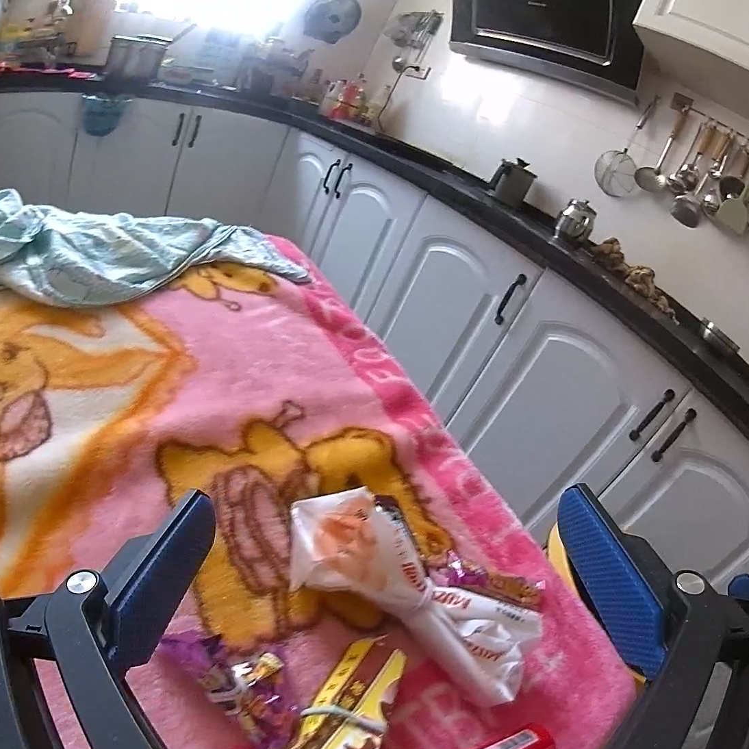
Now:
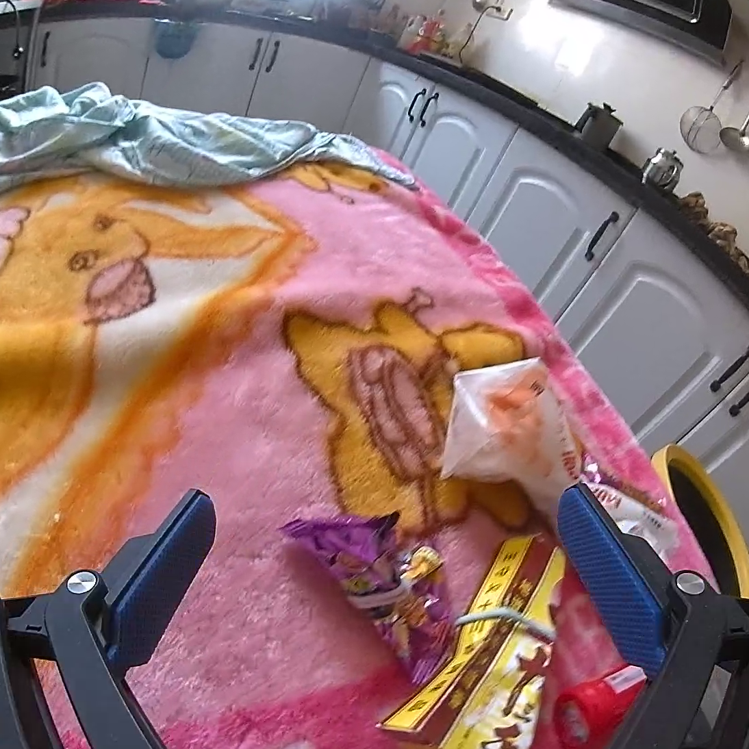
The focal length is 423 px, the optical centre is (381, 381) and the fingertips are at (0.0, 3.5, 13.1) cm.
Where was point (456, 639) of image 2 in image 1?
[301, 726]
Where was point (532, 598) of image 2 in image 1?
[364, 697]
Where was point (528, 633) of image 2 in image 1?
[358, 726]
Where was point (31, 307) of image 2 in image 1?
out of view
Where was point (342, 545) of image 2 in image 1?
[189, 655]
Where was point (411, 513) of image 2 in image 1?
[263, 622]
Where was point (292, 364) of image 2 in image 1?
[163, 493]
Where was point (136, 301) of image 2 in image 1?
[36, 436]
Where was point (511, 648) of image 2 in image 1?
[340, 738]
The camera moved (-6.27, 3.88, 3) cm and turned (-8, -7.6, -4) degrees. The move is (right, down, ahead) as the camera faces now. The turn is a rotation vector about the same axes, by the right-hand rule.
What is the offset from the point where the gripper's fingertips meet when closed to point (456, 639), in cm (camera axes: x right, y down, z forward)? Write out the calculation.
In image 1: (301, 726)
Lens distortion: too large to triangulate
Estimated depth ≈ 15.7 cm
Right of the camera ≈ 3.2 cm
Down from the camera ≈ 11.2 cm
From the fingertips = (right, down, depth) - fingertips = (3.2, 11.2, 15.7) - (0.0, 3.5, 13.1) = (3.2, 7.7, 2.6) cm
Between the fingers? no
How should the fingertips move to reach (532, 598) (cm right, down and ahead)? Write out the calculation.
In image 1: (364, 697)
Lens distortion: too large to triangulate
Estimated depth ≈ 16.3 cm
Right of the camera ≈ 6.8 cm
Down from the camera ≈ 9.8 cm
From the fingertips = (right, down, depth) - fingertips = (6.8, 9.8, 16.3) - (0.0, 3.5, 13.1) = (6.8, 6.3, 3.2) cm
Between the fingers? no
